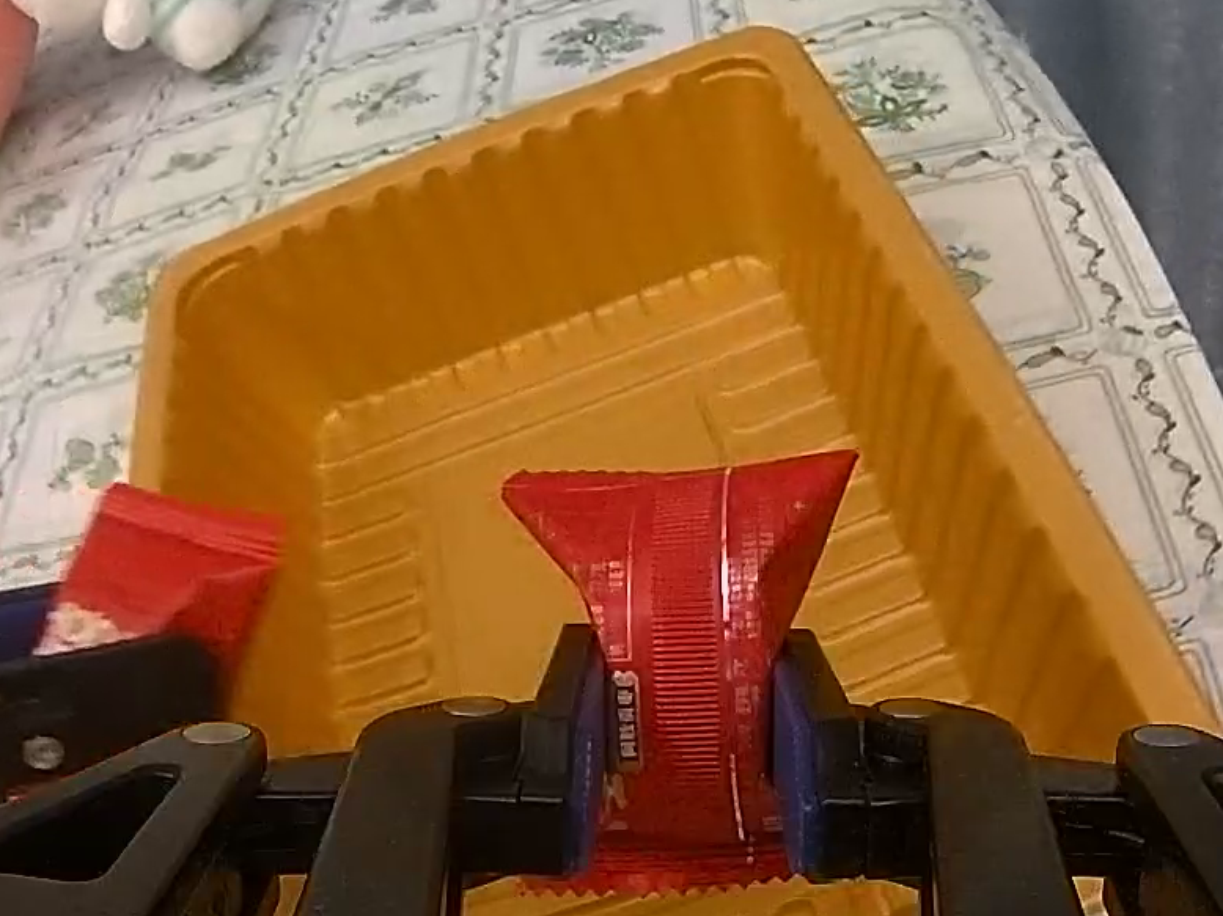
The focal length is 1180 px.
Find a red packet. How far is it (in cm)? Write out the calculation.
Location: (692, 567)
Opposite edges: (678, 473), (706, 884)
Span in pixels = √((706 - 678)² + (884 - 473)²) = 412 px
Actual span ≈ 4.8 cm
Depth = focal length × actual span / span in pixels = 1180 × 4.8 / 412 = 13.7 cm
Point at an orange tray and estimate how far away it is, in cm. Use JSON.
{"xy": [675, 263], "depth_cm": 37.6}
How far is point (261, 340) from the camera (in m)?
0.360
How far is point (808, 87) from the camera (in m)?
0.324
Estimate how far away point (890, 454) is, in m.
0.292
